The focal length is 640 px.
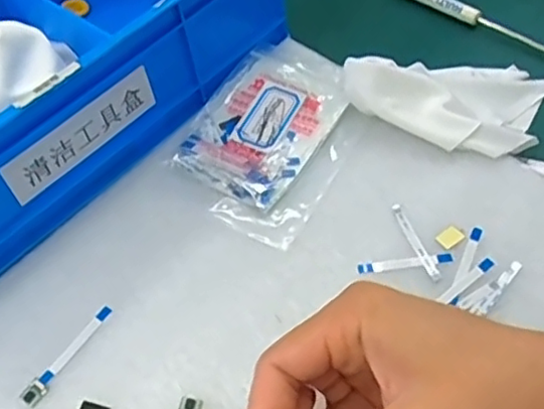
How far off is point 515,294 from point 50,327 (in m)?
0.243

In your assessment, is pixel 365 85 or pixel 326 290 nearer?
pixel 326 290

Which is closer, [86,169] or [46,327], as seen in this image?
[46,327]

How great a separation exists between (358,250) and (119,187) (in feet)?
0.491

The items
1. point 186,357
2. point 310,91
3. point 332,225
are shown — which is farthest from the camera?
point 310,91

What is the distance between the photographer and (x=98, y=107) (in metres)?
0.360

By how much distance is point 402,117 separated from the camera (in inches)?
15.14

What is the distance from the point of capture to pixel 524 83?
41.8 cm

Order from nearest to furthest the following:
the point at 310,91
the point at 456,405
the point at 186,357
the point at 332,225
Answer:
the point at 456,405, the point at 186,357, the point at 332,225, the point at 310,91

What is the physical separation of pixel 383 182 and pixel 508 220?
7.1 centimetres

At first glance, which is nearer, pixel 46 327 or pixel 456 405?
pixel 456 405

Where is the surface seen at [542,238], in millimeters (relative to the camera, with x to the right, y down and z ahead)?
(146, 18, 344)

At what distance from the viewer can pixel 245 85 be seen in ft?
1.365

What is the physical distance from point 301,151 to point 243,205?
0.165ft

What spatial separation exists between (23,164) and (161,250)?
8.7 cm

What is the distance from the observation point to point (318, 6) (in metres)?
0.537

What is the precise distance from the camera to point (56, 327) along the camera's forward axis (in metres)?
0.333

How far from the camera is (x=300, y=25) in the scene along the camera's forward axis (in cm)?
54.8

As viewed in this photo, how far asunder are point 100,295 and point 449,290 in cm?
18.6

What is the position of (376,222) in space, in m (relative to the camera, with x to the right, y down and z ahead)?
(0.059, 0.010, 0.359)

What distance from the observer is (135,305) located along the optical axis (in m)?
0.339

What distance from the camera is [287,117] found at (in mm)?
400

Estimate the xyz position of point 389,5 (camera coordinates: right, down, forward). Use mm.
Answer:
(91, -153, 492)
